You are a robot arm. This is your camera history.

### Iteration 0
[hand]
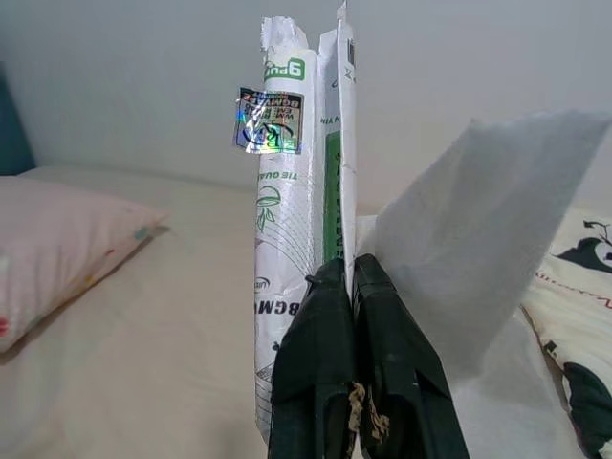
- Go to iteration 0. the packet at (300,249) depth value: 0.114 meters.
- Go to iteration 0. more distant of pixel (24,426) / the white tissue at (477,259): Pixel (24,426).

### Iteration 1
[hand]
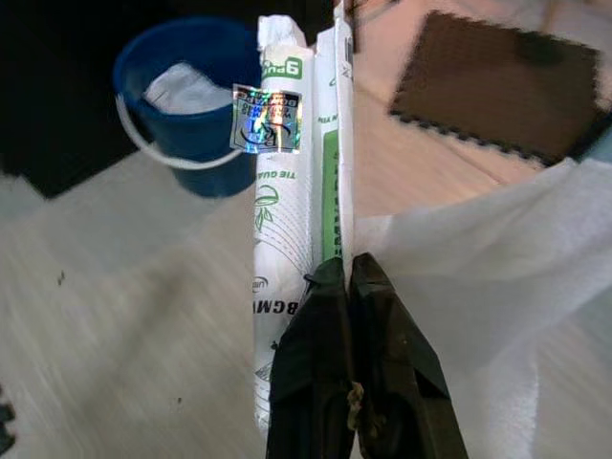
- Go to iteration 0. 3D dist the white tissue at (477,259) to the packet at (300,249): 0.048 meters.
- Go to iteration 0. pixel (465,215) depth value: 0.089 meters.
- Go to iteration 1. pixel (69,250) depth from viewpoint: 0.861 meters.
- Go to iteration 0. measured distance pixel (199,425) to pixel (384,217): 0.488 meters.
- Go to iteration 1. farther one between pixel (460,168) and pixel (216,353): Pixel (460,168).
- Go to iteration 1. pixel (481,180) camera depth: 0.985 meters.
